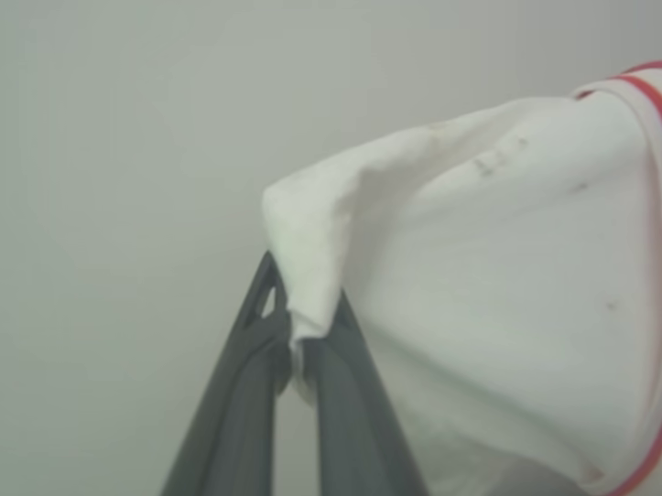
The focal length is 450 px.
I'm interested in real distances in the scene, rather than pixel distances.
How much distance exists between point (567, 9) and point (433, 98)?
13.1 centimetres

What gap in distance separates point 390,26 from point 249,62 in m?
0.122

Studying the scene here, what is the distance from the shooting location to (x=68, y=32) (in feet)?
1.114

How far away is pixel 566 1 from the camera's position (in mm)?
367

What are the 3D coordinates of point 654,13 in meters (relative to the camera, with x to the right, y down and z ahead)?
(0.264, -0.192, 0.361)

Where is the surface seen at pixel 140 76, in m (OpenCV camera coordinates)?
(-0.159, -0.143, 0.359)

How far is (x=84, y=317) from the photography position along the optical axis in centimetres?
41.0

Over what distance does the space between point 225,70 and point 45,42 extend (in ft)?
0.475

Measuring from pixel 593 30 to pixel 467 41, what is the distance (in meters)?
0.102

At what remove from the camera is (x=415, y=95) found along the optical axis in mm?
381

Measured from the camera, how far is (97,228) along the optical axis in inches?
15.27

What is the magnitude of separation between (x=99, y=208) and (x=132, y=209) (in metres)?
0.028

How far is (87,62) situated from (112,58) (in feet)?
0.067

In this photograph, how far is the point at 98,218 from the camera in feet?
1.266

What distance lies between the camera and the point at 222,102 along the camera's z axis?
37.6cm

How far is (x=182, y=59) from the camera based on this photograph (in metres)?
0.360

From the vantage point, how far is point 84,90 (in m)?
0.355

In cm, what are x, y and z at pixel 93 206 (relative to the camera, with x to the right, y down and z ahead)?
(-20.8, -3.7, 38.2)
